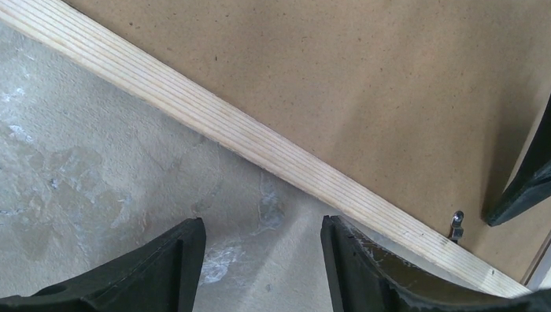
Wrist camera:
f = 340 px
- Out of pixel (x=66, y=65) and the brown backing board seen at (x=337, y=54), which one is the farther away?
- the brown backing board seen at (x=337, y=54)
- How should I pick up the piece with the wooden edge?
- Grip it firmly by the wooden edge and avoid pressing on the flat brown sheet.
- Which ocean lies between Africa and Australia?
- The Indian Ocean lies between Africa and Australia.
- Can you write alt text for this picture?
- A close view of a brown panel with a pale wooden border on a grey surface, with dark gripper fingers at the edge of the view.
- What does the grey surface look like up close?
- It is uneven in tone, with pale, blotchy marks and smears.
